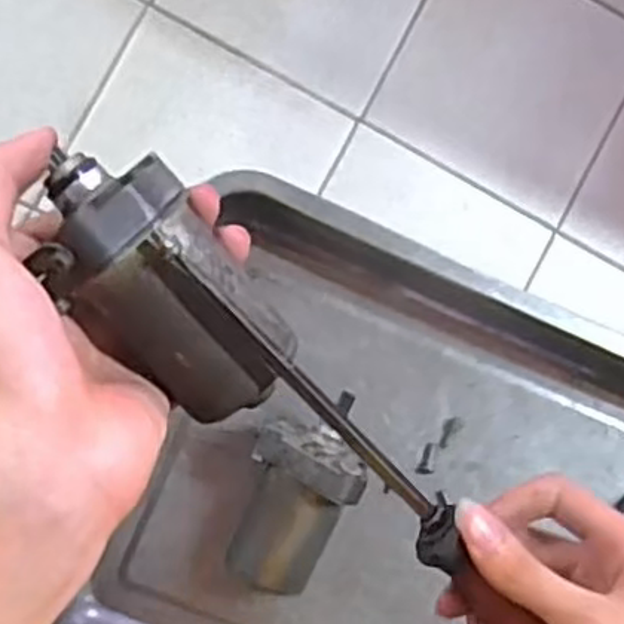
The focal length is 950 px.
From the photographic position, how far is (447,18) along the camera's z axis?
87.5cm

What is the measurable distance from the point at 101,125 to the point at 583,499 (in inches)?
23.89

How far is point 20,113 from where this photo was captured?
2.782 feet

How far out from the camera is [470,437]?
0.582 m

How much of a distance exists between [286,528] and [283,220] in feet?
0.614

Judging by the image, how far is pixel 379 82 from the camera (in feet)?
2.849

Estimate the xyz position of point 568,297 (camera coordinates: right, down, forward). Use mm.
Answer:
(233, -13, 854)

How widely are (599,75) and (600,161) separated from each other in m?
0.078

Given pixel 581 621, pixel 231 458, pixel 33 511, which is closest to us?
pixel 33 511

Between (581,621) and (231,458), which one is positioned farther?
(231,458)

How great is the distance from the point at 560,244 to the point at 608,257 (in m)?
0.047

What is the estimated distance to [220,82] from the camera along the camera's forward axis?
86.9 centimetres

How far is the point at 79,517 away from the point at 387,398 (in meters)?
0.320

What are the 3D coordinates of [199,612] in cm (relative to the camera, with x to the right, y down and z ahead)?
(-6.7, 17.9, 56.1)

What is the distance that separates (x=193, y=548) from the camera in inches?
22.28

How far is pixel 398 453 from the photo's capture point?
1.891ft

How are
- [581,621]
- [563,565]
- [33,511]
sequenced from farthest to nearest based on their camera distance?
[563,565], [581,621], [33,511]

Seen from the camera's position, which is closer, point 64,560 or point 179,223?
point 64,560

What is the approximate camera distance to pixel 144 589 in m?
0.563

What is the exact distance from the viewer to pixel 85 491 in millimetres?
284

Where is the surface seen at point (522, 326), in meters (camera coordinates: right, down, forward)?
(0.132, 0.009, 0.592)

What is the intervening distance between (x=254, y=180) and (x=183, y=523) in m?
0.205

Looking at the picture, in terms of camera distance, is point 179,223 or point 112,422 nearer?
point 112,422
